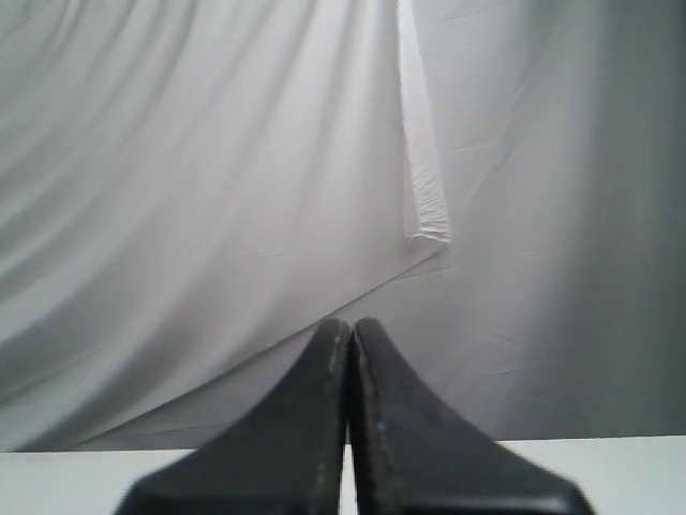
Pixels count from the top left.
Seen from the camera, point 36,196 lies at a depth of 1.30 metres.
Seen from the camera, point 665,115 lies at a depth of 1.05 metres.
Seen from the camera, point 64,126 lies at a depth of 1.27 metres.
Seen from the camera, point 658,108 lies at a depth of 1.05 metres.
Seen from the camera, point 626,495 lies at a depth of 0.55 metres.
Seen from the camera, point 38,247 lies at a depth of 1.32 metres.
